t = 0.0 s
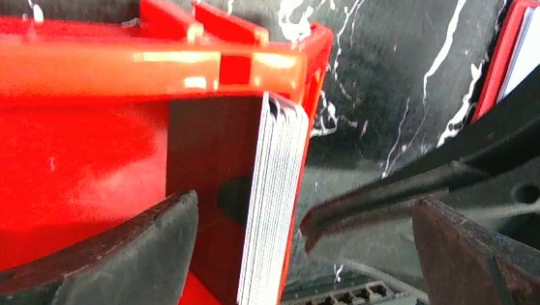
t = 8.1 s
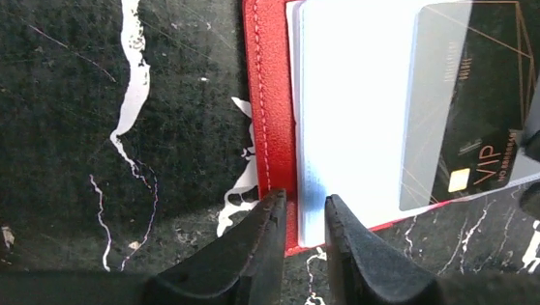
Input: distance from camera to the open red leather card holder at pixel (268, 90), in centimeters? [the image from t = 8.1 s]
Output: 13
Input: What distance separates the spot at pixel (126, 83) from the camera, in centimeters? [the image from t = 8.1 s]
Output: 12
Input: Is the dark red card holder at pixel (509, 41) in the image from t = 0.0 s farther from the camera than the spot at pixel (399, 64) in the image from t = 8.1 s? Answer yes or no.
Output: Yes.
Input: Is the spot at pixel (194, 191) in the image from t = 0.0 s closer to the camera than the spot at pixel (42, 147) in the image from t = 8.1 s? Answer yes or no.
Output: No.
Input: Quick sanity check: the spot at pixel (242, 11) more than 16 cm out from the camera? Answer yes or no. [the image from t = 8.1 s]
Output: No.
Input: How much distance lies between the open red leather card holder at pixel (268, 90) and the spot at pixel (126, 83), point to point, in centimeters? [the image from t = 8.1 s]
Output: 4
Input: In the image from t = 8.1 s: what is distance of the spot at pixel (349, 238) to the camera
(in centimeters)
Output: 10
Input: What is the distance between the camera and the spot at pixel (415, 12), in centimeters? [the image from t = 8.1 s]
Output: 12
